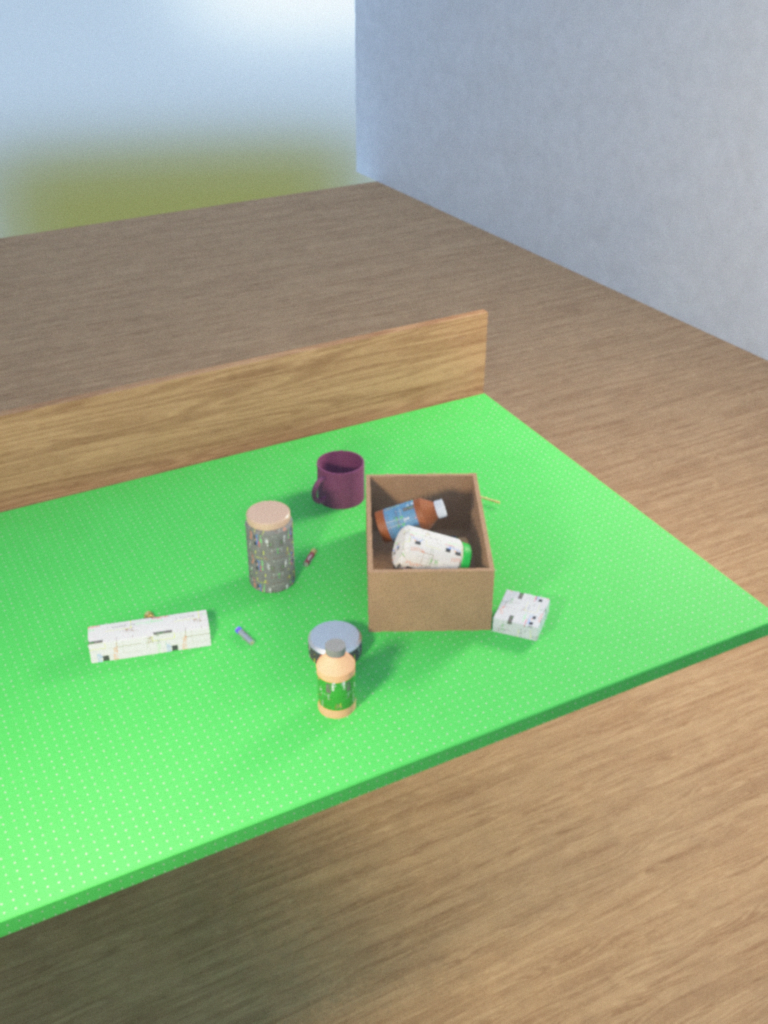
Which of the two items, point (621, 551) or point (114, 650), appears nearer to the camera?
point (114, 650)

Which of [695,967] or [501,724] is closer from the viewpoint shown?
[501,724]

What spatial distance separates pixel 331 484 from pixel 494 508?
316mm

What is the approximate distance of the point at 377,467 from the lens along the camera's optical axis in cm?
225.6

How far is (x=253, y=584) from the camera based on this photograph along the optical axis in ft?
6.235

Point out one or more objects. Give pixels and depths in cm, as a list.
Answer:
- box (148, 636): 174.5 cm
- jar (429, 550): 180.4 cm

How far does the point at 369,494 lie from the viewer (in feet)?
6.375

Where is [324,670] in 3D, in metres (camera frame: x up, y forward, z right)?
(-0.229, 1.604, -0.086)

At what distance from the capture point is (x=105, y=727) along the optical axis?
162.7cm

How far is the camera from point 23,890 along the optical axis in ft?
4.544

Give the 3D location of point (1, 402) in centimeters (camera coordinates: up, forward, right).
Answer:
(41.8, 423.0, -145.9)

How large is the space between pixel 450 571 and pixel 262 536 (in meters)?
0.320

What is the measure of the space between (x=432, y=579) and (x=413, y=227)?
4496mm

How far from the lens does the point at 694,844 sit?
2.458 metres

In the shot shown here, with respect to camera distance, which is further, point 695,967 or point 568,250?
point 568,250

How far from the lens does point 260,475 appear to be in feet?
7.312

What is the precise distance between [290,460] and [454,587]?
0.636 m

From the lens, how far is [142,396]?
215.7cm
